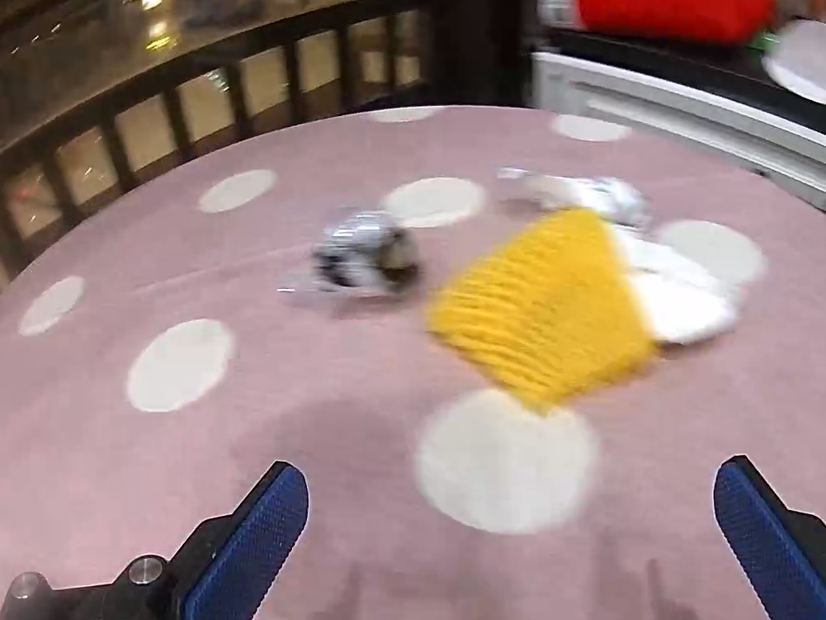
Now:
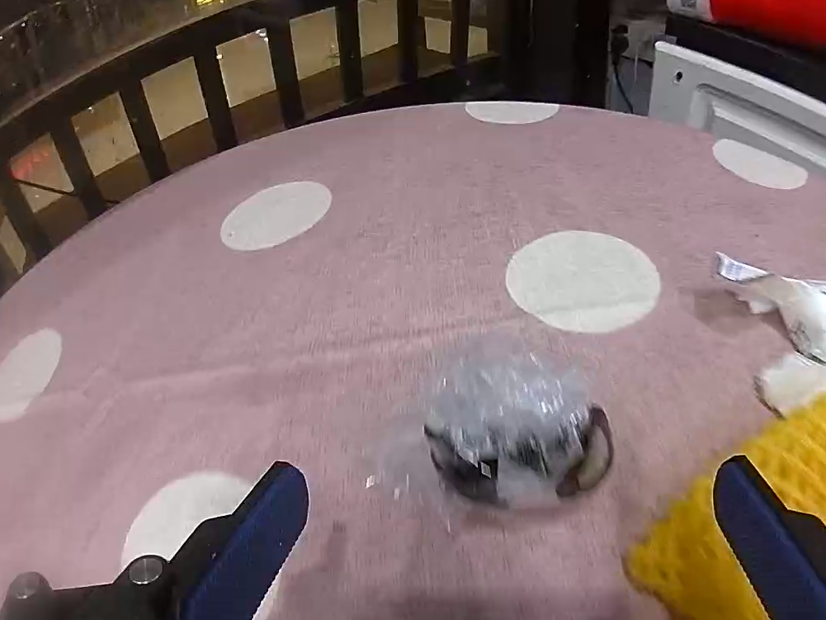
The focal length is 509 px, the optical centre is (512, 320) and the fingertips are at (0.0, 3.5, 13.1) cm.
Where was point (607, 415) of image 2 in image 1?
[424, 254]
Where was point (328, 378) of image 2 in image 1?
[268, 264]
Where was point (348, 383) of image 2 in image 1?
[280, 264]
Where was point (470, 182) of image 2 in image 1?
[369, 157]
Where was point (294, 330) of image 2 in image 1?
[248, 245]
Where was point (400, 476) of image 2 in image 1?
[306, 293]
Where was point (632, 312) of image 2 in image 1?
[459, 214]
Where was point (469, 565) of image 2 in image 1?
[342, 338]
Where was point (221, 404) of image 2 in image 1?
[198, 287]
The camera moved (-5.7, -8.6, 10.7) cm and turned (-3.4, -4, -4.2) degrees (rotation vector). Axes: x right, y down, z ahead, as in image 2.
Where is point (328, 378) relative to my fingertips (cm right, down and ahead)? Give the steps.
Same point in image 1: (268, 264)
Lens distortion: too large to triangulate
Estimated depth ≈ 19.1 cm
Right of the camera ≈ -7.3 cm
Down from the camera ≈ 2.3 cm
Offset = (right, down, depth) - fingertips = (-7.3, 2.3, 19.1) - (0.0, 3.5, 13.1) = (-7.3, -1.2, 6.0) cm
Between the fingers? no
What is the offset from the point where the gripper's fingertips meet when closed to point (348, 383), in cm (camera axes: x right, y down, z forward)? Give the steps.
Same point in image 1: (280, 264)
Lens distortion: too large to triangulate
Estimated depth ≈ 19.0 cm
Right of the camera ≈ -6.4 cm
Down from the camera ≈ 2.5 cm
Offset = (right, down, depth) - fingertips = (-6.4, 2.5, 19.0) - (0.0, 3.5, 13.1) = (-6.4, -1.0, 5.9) cm
Between the fingers? no
